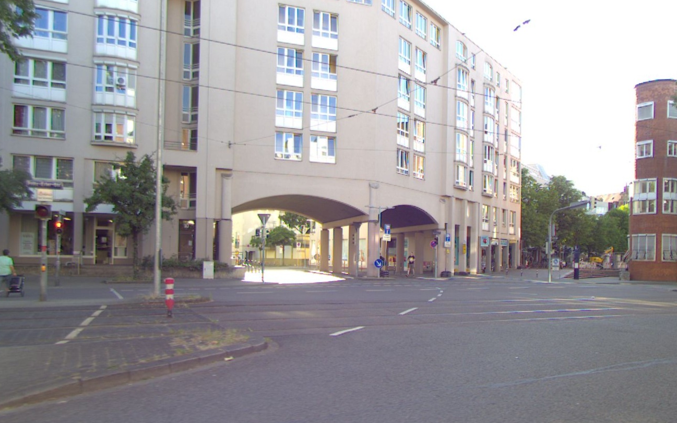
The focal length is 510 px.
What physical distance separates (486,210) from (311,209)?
697 inches

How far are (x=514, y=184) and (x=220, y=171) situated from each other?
1419 inches

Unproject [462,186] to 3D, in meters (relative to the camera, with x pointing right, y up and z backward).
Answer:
(11.19, 2.14, -45.97)

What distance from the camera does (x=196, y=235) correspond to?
31.8 m

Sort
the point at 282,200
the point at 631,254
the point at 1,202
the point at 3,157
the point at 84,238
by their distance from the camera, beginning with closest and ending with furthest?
the point at 1,202 → the point at 3,157 → the point at 84,238 → the point at 282,200 → the point at 631,254

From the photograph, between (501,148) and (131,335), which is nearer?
(131,335)

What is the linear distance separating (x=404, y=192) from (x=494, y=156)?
56.9 ft

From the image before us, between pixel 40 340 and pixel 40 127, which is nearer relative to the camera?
pixel 40 340

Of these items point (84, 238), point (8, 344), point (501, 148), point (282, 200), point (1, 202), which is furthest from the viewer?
point (501, 148)

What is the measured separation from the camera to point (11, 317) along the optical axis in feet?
32.4

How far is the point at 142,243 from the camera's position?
30829 mm

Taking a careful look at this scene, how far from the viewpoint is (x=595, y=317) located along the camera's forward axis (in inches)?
454

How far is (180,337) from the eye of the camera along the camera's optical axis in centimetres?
755

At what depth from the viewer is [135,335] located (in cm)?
771

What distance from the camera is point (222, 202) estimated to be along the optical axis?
3244cm

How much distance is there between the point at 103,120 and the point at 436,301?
24.2m

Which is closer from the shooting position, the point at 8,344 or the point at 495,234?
the point at 8,344

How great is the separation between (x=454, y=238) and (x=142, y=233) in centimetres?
2971

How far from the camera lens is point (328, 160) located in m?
35.1

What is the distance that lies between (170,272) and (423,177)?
21098 millimetres

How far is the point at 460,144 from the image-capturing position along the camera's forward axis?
148 ft

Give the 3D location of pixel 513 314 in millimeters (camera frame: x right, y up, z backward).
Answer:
(4195, -2371, -12019)

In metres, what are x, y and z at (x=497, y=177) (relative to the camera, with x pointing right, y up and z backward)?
(16.28, 3.36, -52.39)
